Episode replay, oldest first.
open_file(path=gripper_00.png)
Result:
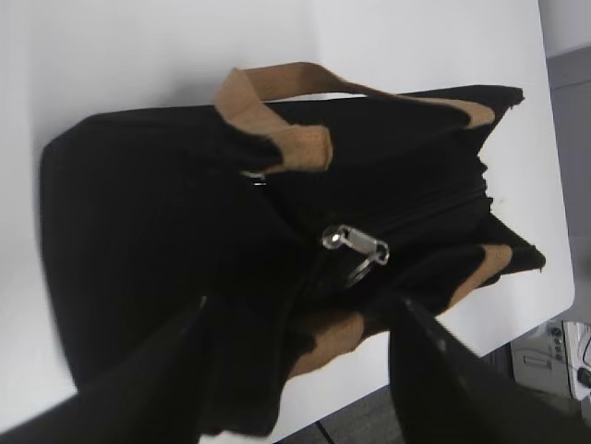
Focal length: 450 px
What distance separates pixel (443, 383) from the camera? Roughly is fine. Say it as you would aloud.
Eight centimetres
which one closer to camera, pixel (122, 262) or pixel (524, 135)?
Pixel (122, 262)
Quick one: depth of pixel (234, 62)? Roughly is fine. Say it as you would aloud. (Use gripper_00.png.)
Thirty-six centimetres
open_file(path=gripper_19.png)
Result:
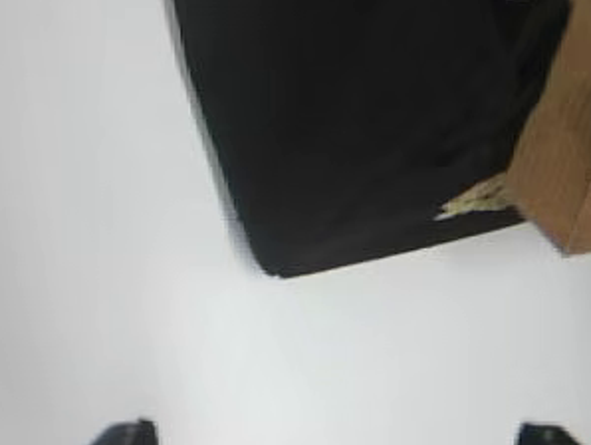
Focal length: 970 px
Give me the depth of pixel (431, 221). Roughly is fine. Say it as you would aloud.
Thirty-three centimetres
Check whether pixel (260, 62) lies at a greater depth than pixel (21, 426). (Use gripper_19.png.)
No
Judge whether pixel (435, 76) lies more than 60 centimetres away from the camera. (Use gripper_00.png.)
No
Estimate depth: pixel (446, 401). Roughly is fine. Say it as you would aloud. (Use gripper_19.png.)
Thirty-eight centimetres
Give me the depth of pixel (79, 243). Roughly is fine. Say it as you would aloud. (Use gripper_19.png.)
Thirty-eight centimetres
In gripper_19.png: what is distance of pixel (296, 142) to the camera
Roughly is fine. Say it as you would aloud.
Thirty centimetres
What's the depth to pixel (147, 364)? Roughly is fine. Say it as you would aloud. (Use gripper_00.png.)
Eight centimetres
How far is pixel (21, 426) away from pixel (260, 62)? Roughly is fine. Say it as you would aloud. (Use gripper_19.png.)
Sixteen centimetres
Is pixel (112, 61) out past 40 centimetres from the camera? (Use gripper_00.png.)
No
